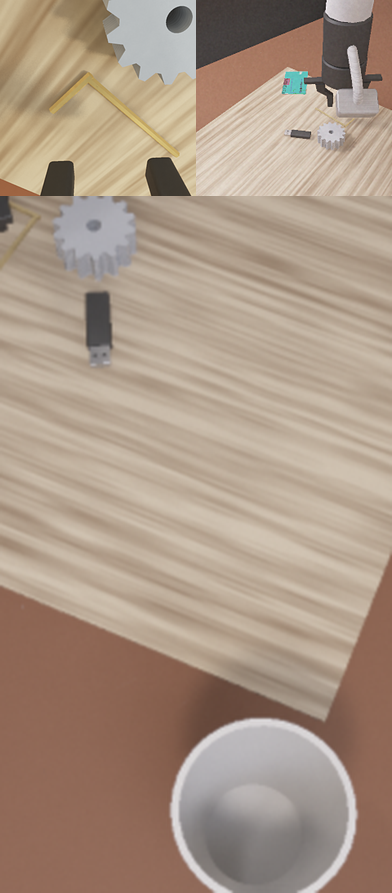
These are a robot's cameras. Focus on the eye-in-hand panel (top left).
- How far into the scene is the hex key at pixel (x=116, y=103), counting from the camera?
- Approximately 111 millimetres.
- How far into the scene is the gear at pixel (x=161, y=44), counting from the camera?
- Approximately 79 millimetres.
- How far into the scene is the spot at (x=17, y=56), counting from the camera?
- Approximately 99 millimetres.
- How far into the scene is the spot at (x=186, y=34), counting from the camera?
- Approximately 77 millimetres.
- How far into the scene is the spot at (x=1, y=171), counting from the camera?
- Approximately 138 millimetres.
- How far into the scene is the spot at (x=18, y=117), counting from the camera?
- Approximately 117 millimetres.
